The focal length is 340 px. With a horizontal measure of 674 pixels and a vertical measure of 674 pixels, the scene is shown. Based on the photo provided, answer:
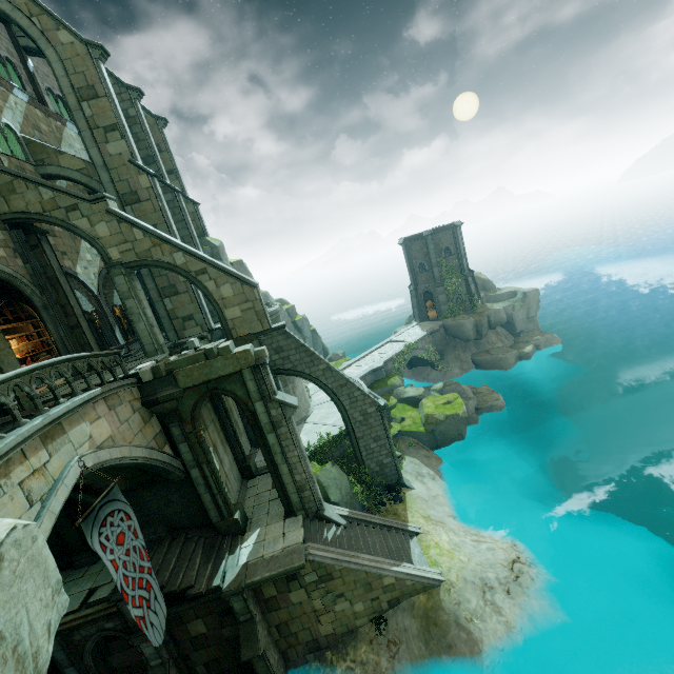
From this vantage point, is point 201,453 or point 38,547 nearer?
point 38,547

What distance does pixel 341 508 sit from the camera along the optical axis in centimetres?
1605

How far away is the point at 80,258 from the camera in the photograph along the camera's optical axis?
1931 cm

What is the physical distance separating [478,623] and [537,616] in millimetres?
2365

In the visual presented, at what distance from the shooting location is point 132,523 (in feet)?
33.0

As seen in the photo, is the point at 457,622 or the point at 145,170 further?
the point at 145,170

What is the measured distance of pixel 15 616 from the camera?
13.6ft

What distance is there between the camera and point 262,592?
504 inches

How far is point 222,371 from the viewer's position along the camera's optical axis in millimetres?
12977

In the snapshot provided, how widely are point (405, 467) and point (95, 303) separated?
21261 millimetres

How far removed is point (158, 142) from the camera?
25.9 m

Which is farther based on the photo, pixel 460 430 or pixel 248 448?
pixel 460 430

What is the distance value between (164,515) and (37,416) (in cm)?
817

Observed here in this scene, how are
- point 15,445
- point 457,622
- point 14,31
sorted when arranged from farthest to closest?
1. point 14,31
2. point 457,622
3. point 15,445

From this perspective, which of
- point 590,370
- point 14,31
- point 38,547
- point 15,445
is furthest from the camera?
point 590,370

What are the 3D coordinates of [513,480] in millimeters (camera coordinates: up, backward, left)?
(-9331, -21875, -11450)

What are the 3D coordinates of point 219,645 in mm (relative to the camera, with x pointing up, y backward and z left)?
(-11669, -12766, 4448)

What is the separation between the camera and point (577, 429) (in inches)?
1112

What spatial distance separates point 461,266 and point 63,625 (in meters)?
38.4

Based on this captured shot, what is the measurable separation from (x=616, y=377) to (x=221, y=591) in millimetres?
41257

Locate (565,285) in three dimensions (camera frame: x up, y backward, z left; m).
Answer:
(11.78, -77.75, -52.60)

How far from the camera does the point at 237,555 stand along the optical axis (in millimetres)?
13438

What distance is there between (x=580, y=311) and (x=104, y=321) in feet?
244
